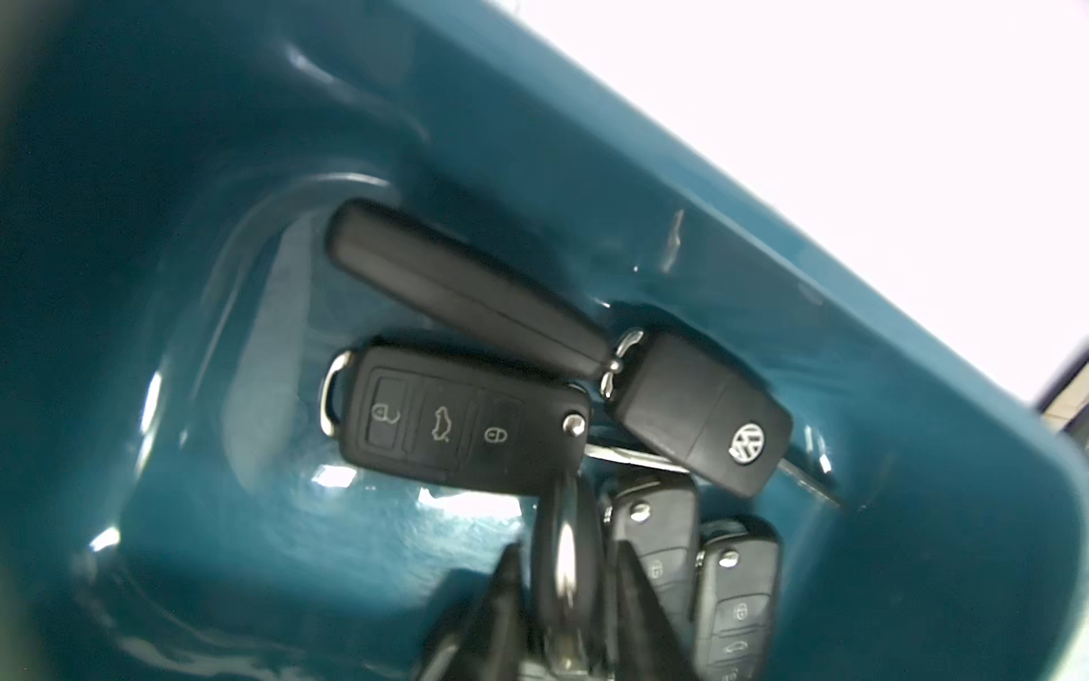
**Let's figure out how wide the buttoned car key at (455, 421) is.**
Approximately 32 millimetres.

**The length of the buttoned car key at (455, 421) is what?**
Approximately 72 millimetres.

